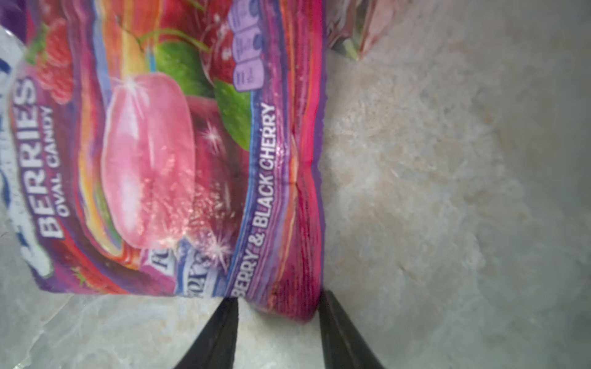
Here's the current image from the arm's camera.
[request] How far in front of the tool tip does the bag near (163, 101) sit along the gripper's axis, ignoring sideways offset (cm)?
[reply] 1.0 cm
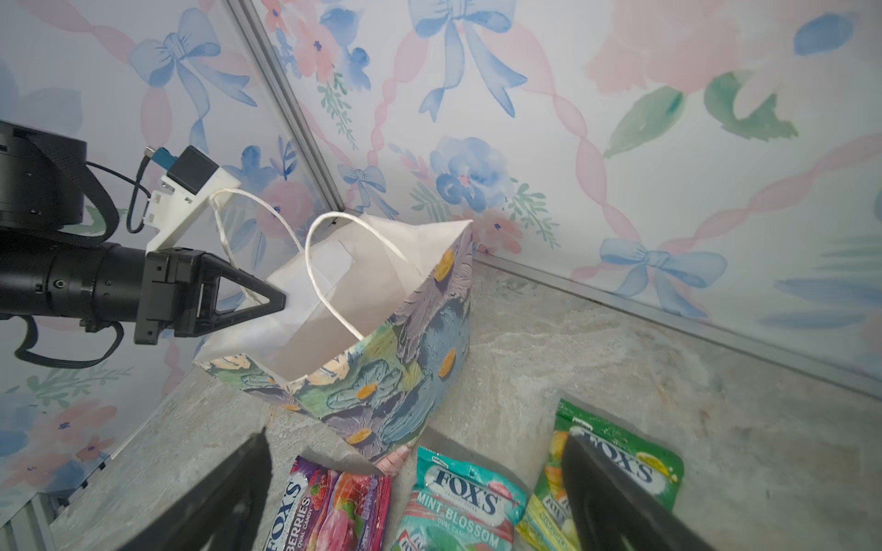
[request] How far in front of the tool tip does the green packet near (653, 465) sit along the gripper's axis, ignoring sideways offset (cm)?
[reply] 15.8 cm
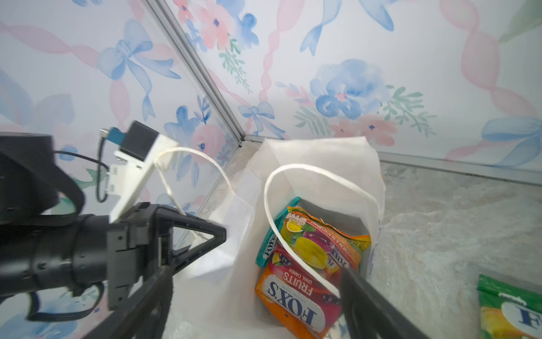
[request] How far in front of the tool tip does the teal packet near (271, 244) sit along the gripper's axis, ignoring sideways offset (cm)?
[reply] 16.3 cm
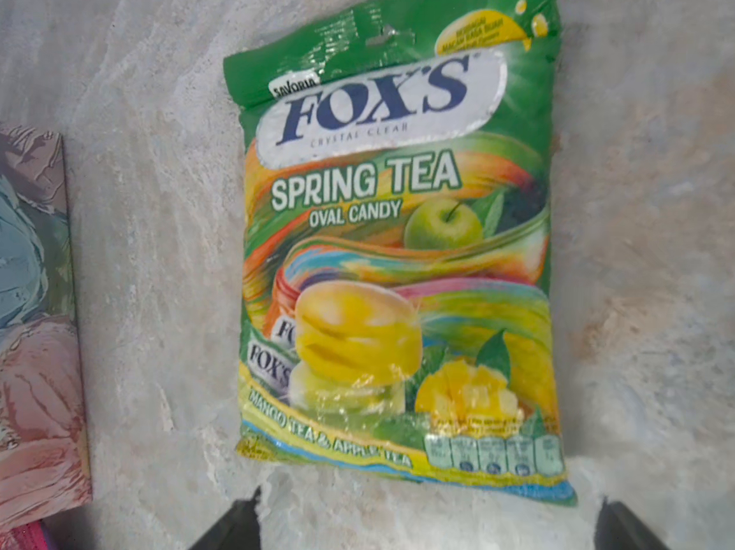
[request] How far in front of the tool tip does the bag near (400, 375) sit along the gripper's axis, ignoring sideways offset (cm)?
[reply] 4.6 cm
